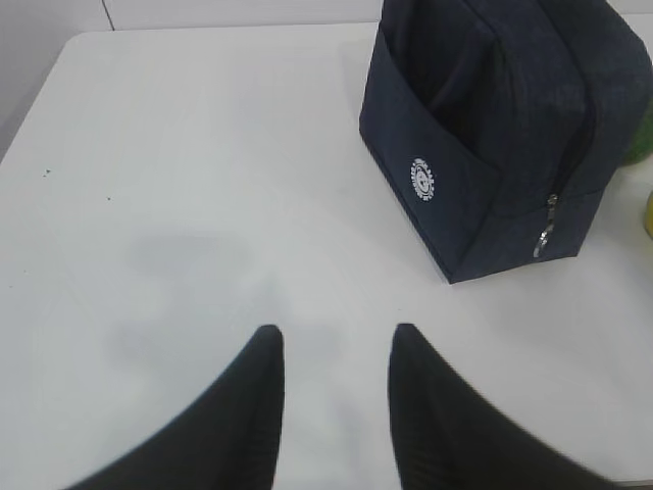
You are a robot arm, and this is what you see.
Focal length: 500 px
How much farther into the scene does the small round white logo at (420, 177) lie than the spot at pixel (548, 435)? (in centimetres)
The camera's distance to the small round white logo at (420, 177) is greater than its distance to the spot at pixel (548, 435) by 6.9 cm.
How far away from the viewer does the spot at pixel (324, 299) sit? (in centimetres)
Looking through the camera, the spot at pixel (324, 299) is about 39.9 cm away.
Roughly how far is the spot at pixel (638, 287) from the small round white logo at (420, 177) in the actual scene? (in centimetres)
As the crow flies, the spot at pixel (638, 287) to the small round white logo at (420, 177) is 19.2 cm.
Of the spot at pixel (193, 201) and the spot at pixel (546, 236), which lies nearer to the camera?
Between the spot at pixel (193, 201) and the spot at pixel (546, 236), the lens is nearest to the spot at pixel (546, 236).
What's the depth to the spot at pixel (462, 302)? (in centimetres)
The range from the camera to the spot at pixel (462, 302) is 39.4 cm.
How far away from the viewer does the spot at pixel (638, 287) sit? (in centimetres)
The camera sees the spot at pixel (638, 287) at a depth of 40.0 cm.
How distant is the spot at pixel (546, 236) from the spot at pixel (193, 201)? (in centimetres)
The actual distance between the spot at pixel (193, 201) and the spot at pixel (546, 236) is close to 30.2 cm.
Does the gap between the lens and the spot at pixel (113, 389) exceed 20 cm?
yes
